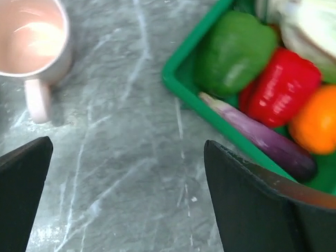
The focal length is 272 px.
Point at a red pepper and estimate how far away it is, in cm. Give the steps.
Pixel: (283, 87)
Edge pixels: (255, 119), (305, 59)
Size in the image = √((305 − 255)² + (119 − 59)²) = 78 px
True size ≈ 8.3 cm
Distance from the camera = focal length × true size ÷ size in the image = 272 × 8.3 ÷ 78 = 28.9 cm
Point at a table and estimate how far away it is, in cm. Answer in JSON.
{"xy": [124, 83], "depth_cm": 33.1}
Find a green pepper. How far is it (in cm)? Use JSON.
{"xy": [235, 52], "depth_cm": 28.4}
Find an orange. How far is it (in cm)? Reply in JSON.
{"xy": [325, 118], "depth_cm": 29.7}
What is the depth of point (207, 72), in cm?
29.9
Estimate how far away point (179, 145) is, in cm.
33.7
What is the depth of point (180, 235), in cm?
32.9
